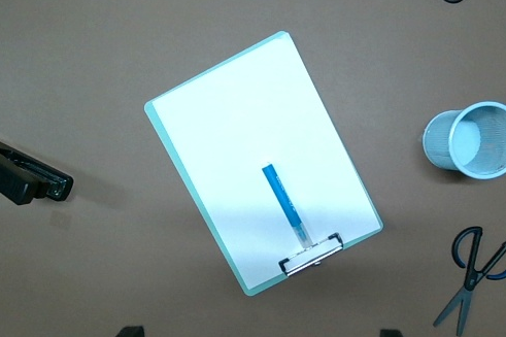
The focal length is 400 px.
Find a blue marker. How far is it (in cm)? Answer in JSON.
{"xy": [270, 172], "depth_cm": 55.2}
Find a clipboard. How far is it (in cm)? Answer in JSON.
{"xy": [251, 112], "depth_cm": 54.9}
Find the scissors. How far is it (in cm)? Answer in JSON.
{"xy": [473, 275], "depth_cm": 57.3}
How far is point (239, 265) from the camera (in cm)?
57.1
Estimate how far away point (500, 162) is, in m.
0.48
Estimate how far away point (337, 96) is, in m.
0.55
